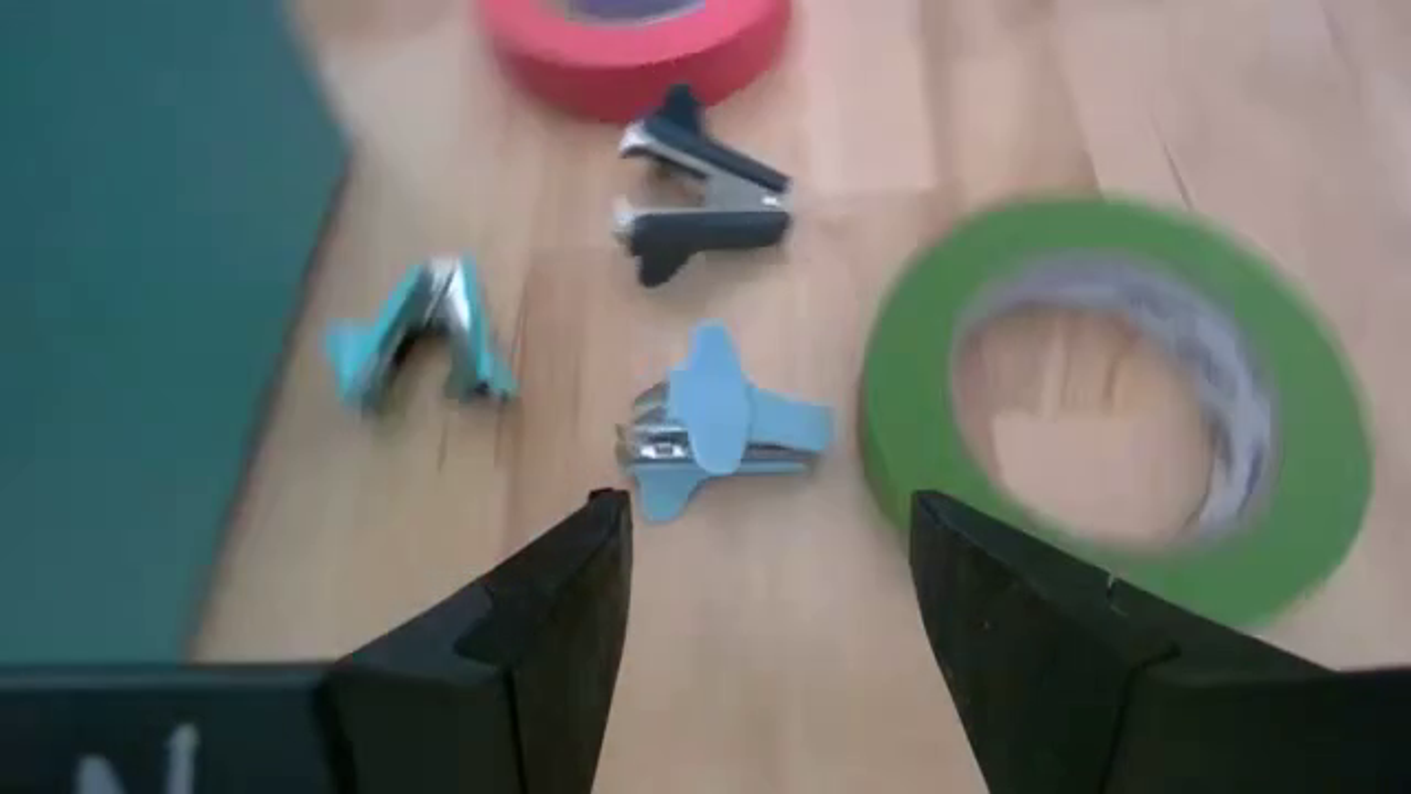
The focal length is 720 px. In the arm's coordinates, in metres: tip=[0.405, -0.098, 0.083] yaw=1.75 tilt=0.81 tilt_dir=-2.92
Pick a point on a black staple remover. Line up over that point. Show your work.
Black staple remover: at (737, 221)
Going straight down, the gripper lands at: (768, 623)
Offset right in the image ≈ -0.005 m
Offset up in the image ≈ 0.113 m
Image right, in the arm's axes = (cos(yaw), sin(yaw)) = (cos(1.75), sin(1.75)) = (-0.178, 0.984)
Image up, in the arm's axes = (-sin(yaw), cos(yaw)) = (-0.984, -0.178)
Move = offset right · image right + offset up · image up = -0.005 · (-0.178, 0.984) + 0.113 · (-0.984, -0.178) = (-0.110, -0.025) m
New position = tip + move = (0.405, -0.098) + (-0.110, -0.025) = (0.295, -0.123) m
Length of the move = √((-0.110)² + (-0.025)²) = 0.113 m
Lined up before moving (within 0.02 m)? 0.113 ≥ 0.02, so no
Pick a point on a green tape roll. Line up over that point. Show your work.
Green tape roll: at (1021, 245)
Going straight down, the gripper lands at: (768, 623)
Offset right in the image ≈ 0.072 m
Offset up in the image ≈ 0.094 m
Image right, in the arm's axes = (cos(yaw), sin(yaw)) = (cos(1.75), sin(1.75)) = (-0.178, 0.984)
Image up, in the arm's axes = (-sin(yaw), cos(yaw)) = (-0.984, -0.178)
Move = offset right · image right + offset up · image up = 0.072 · (-0.178, 0.984) + 0.094 · (-0.984, -0.178) = (-0.105, 0.054) m
New position = tip + move = (0.405, -0.098) + (-0.105, 0.054) = (0.300, -0.044) m
Length of the move = √((-0.105)² + 0.054²) = 0.118 m
Lined up before moving (within 0.02 m)? 0.118 ≥ 0.02, so no
